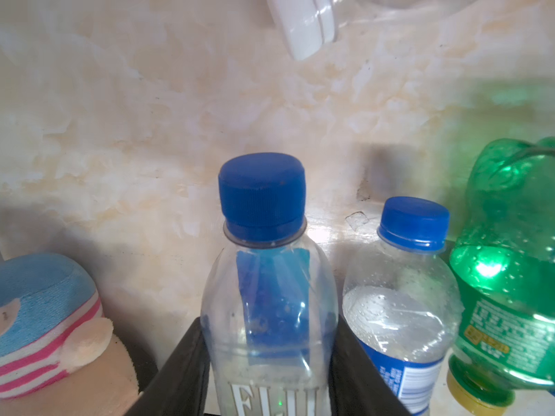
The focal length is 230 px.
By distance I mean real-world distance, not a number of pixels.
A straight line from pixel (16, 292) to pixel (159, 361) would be 0.13 m long.
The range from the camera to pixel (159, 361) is 0.22 m.
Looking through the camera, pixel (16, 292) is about 0.13 m away.
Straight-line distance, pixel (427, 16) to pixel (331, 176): 0.08 m.
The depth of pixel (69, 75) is 0.13 m.
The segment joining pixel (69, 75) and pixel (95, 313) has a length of 0.15 m.
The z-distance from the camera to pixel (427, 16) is 0.11 m.
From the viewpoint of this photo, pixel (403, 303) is 0.12 m away.
